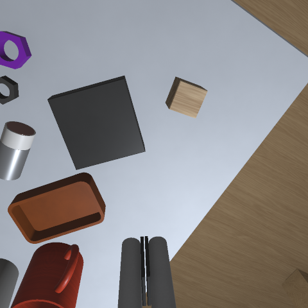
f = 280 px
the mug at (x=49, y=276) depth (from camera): 33.7 cm
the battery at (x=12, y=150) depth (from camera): 29.9 cm
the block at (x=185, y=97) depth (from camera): 29.5 cm
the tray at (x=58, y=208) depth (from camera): 36.8 cm
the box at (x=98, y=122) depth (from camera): 30.6 cm
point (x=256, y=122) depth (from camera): 34.8 cm
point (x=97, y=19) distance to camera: 28.6 cm
